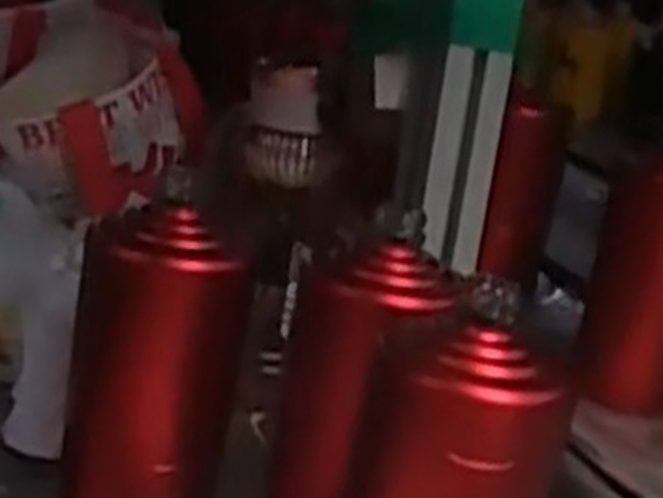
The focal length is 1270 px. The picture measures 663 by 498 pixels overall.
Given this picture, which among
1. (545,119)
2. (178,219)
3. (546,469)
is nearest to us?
(546,469)

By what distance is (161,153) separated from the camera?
3.415 feet

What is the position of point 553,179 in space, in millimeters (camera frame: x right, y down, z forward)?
(203, -64, 1171)

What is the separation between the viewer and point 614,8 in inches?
104.31

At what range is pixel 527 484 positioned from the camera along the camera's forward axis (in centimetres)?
52.5

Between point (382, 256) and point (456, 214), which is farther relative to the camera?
point (456, 214)

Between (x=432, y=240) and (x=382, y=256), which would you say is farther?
(x=432, y=240)

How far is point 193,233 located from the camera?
63.7 centimetres

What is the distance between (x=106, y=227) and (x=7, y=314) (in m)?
0.199

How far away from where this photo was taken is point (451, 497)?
0.525m

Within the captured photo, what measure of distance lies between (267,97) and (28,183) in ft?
0.635

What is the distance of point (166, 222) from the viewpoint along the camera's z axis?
0.642 metres

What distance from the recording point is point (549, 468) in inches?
20.72

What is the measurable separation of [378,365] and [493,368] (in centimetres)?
6.2

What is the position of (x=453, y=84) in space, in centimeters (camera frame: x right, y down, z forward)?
(7.3, -9.9, 76.3)

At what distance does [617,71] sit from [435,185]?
1951 millimetres

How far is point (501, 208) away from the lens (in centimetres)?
113.6

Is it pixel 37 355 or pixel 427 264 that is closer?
pixel 427 264

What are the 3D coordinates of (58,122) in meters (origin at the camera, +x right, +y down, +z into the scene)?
(-0.208, -0.096, 0.964)

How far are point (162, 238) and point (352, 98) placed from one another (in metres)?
0.274

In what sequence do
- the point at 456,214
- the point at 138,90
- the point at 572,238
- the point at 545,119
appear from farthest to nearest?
the point at 572,238 → the point at 545,119 → the point at 138,90 → the point at 456,214

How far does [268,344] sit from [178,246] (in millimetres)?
260

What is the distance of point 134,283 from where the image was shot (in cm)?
64.0
